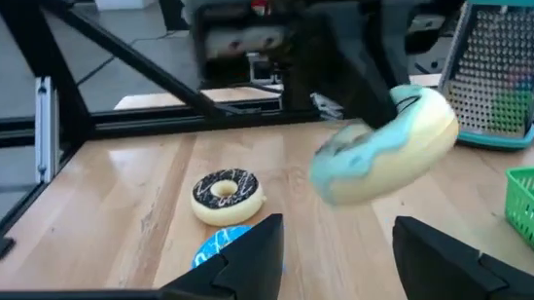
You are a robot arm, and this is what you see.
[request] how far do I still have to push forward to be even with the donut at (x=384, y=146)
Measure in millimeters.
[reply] The donut at (x=384, y=146): 53mm.
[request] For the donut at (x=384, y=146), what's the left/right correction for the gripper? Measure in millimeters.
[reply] Estimate: 27mm to the right.
